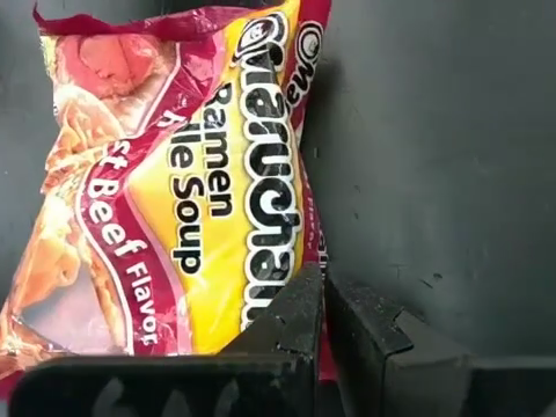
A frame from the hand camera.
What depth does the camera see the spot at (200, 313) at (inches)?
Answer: Approximately 4.1 inches.
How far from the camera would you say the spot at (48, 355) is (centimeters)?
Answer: I'd estimate 11.1 centimeters.
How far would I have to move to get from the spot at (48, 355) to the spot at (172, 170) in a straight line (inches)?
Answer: Close to 2.6 inches.
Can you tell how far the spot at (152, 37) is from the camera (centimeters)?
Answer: I'd say 13.0 centimeters.
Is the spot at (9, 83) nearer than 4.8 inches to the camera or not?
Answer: Nope.
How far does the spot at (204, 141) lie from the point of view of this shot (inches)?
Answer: Somewhere near 4.3 inches.
